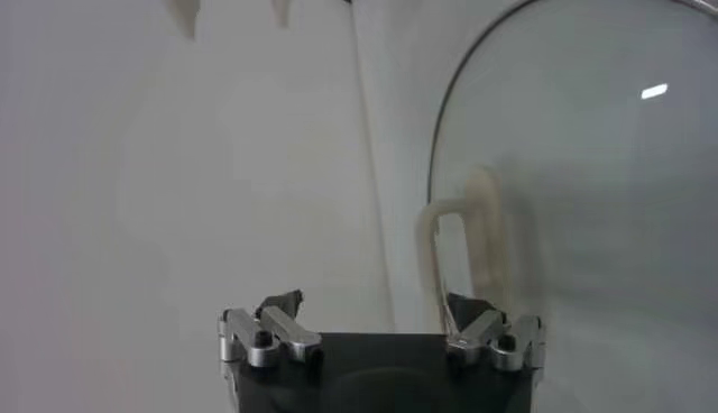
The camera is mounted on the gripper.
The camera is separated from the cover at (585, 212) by 7.3 in.
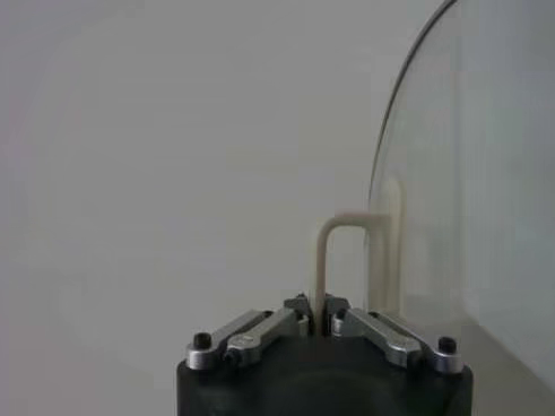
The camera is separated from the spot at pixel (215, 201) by 22.5 in.
